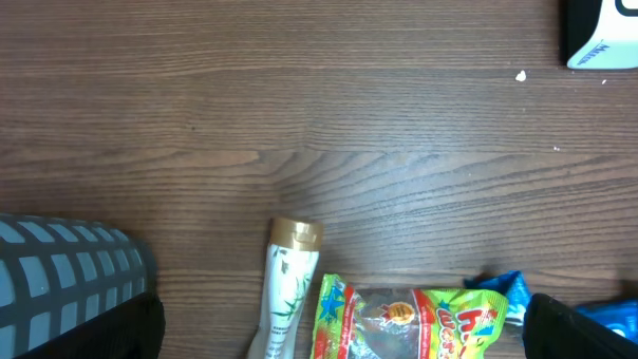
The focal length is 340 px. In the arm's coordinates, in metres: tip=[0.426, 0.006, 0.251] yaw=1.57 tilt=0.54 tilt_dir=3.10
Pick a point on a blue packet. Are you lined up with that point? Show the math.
Blue packet: pixel (618, 316)
Going straight down, the gripper lands at: (333, 245)
Gap right in the picture ~ 0.268 m
Gap up in the picture ~ -0.063 m
Picture right, in the arm's axes = (cos(yaw), sin(yaw)) = (cos(1.57), sin(1.57)) = (0.001, 1.000)
Picture up, in the arm's axes = (-sin(yaw), cos(yaw)) = (-1.000, 0.001)
Move = gap right * picture right + gap up * picture up = 0.268 * (0.001, 1.000) + (-0.063) * (-1.000, 0.001) = (0.063, 0.268) m
New position = tip + move = (0.426, 0.006) + (0.063, 0.268) = (0.489, 0.274) m
Distance to move = sqrt(0.063**2 + 0.268**2) = 0.275 m
Lined up (within 0.02 m)? 0.275 >= 0.02, so no
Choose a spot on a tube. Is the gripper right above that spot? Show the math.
Tube: pixel (297, 233)
Going straight down, the gripper lands at: (333, 245)
Gap right in the picture ~ -0.032 m
Gap up in the picture ~ 0.013 m
Picture right, in the arm's axes = (cos(yaw), sin(yaw)) = (cos(1.57), sin(1.57)) = (0.001, 1.000)
Picture up, in the arm's axes = (-sin(yaw), cos(yaw)) = (-1.000, 0.001)
Move = gap right * picture right + gap up * picture up = -0.032 * (0.001, 1.000) + 0.013 * (-1.000, 0.001) = (-0.013, -0.032) m
New position = tip + move = (0.426, 0.006) + (-0.013, -0.032) = (0.413, -0.026) m
Distance to move = sqrt((-0.013)**2 + (-0.032)**2) = 0.035 m
Lined up (within 0.02 m)? 0.035 >= 0.02, so no
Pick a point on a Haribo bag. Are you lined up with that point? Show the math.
Haribo bag: pixel (402, 334)
Going straight down, the gripper lands at: (333, 245)
Gap right in the picture ~ 0.063 m
Gap up in the picture ~ -0.076 m
Picture right, in the arm's axes = (cos(yaw), sin(yaw)) = (cos(1.57), sin(1.57)) = (0.001, 1.000)
Picture up, in the arm's axes = (-sin(yaw), cos(yaw)) = (-1.000, 0.001)
Move = gap right * picture right + gap up * picture up = 0.063 * (0.001, 1.000) + (-0.076) * (-1.000, 0.001) = (0.076, 0.063) m
New position = tip + move = (0.426, 0.006) + (0.076, 0.063) = (0.502, 0.069) m
Distance to move = sqrt(0.076**2 + 0.063**2) = 0.099 m
Lined up (within 0.02 m)? 0.099 >= 0.02, so no
